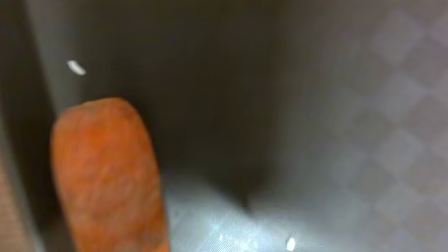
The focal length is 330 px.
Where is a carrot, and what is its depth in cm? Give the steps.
Location: (107, 179)
Endpoints: (73, 237), (164, 214)
Size in pixels = √((164 - 73)² + (237 - 214)²) = 94 px
Physical size ≈ 2.7 cm
Distance from the camera = focal length · physical size / size in pixels = 330 · 2.7 / 94 = 9.5 cm
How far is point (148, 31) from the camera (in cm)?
10.5
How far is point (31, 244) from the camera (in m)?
0.129
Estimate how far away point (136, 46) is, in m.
0.106
